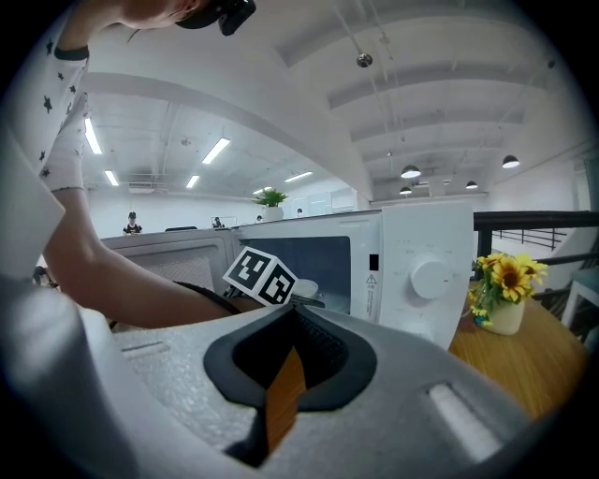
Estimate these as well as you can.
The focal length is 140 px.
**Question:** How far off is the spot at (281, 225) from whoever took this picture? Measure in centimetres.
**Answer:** The depth is 25.7 centimetres.

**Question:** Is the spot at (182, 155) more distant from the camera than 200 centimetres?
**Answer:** Yes.

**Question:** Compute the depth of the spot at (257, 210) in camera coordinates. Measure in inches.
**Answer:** Around 234.0 inches.

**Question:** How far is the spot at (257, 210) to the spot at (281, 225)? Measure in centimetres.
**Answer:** The distance is about 606.2 centimetres.

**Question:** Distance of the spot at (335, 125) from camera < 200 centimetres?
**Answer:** No.

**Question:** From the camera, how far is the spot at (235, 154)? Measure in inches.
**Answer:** The camera is 137.6 inches from the spot at (235, 154).

